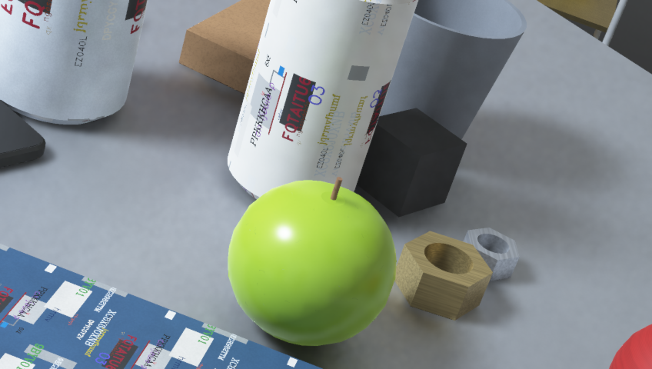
The distance between the lens and the block at <410, 162> is 662 millimeters.
In this image, the depth of the nut at <442, 275> is roughly 600 millimeters.
From where the picture was taken, the spot at <267, 280> is about 525 millimeters away.
Of the spot at <42, 72> and the spot at <237, 243>, the one with the larger depth is the spot at <42, 72>.
In this image, the depth of the spot at <31, 179> is roughly 612 millimeters.
The camera is separated from the spot at <20, 124> by 635 millimeters.
Between the spot at <5, 91> and the spot at <20, 264>, the one lying at greater depth is the spot at <5, 91>.
